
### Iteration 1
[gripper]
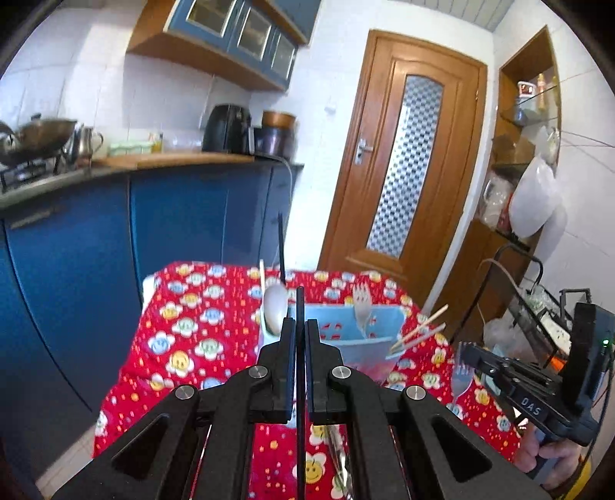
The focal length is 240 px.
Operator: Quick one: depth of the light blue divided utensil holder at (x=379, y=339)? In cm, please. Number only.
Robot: 24.7
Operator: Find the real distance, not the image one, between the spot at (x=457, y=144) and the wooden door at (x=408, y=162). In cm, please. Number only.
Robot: 37.9
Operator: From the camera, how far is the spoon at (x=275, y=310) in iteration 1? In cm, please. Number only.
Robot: 25.4

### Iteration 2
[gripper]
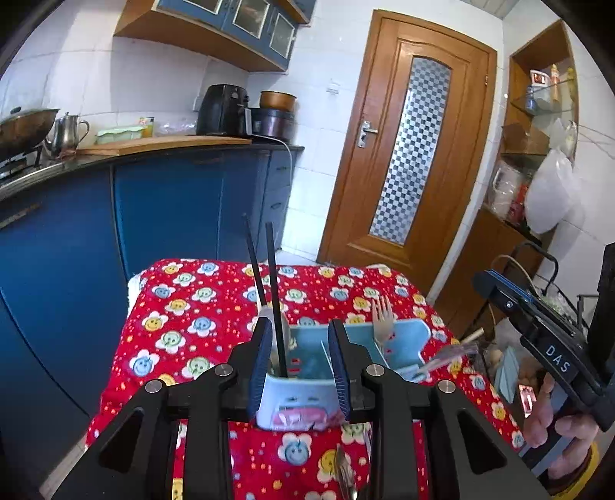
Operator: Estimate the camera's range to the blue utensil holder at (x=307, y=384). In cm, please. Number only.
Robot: 16.4
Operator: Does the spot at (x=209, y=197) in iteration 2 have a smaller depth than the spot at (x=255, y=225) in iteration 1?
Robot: Yes.

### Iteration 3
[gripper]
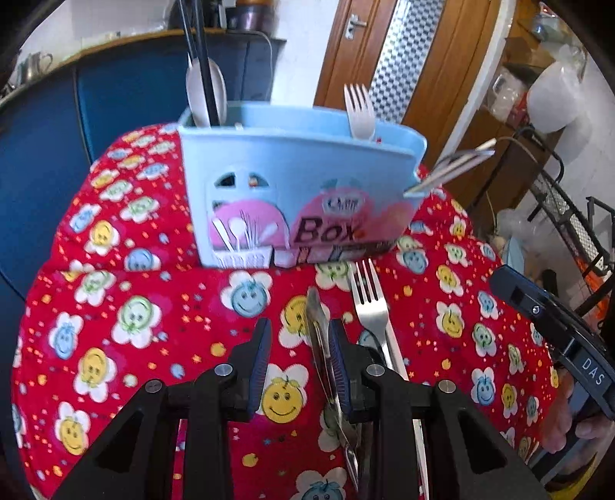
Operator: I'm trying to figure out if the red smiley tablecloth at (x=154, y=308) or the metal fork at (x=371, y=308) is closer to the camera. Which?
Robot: red smiley tablecloth
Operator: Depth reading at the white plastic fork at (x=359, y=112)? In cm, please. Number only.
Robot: 16.0
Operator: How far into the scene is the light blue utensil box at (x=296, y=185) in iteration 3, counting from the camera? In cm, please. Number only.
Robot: 13.3

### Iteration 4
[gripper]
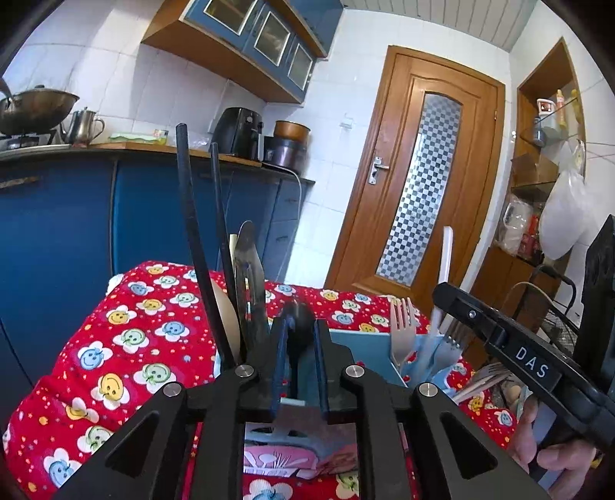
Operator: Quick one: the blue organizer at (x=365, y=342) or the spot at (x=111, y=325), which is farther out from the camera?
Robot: spot at (x=111, y=325)
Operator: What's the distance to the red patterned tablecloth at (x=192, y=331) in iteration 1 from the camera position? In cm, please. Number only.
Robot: 33.0
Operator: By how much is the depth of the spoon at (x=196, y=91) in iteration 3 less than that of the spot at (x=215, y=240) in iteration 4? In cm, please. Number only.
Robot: 76.8
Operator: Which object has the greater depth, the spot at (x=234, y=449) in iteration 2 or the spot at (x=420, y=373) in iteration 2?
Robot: spot at (x=420, y=373) in iteration 2
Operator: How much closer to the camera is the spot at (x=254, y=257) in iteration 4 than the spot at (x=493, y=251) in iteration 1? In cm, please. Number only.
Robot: 73.9
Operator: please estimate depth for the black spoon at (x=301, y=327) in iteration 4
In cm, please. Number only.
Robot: 11.1
